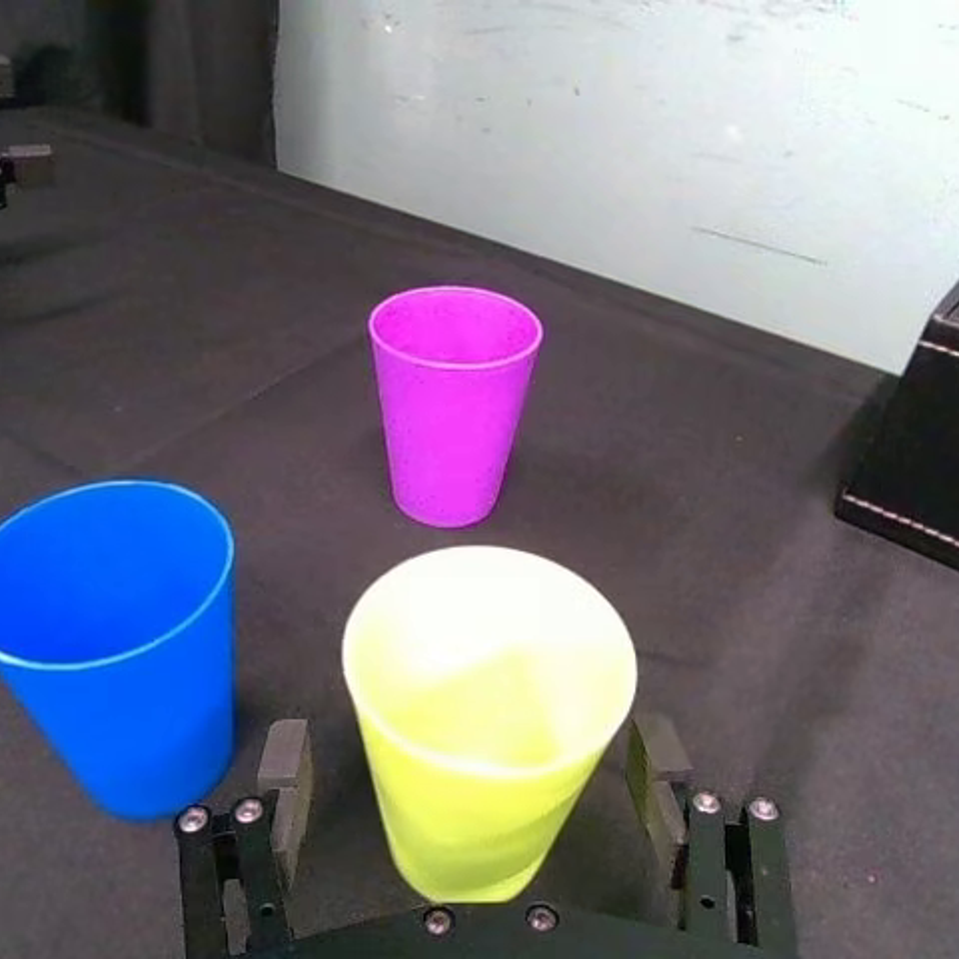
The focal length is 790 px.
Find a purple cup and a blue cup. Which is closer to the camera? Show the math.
Purple cup: at (456, 398), depth ≈ 27.4 cm
Blue cup: at (102, 640), depth ≈ 23.7 cm
Comparison: 23.7 < 27.4
Closer: blue cup
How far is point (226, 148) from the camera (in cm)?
88.2
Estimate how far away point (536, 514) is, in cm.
33.5
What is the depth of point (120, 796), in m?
0.211
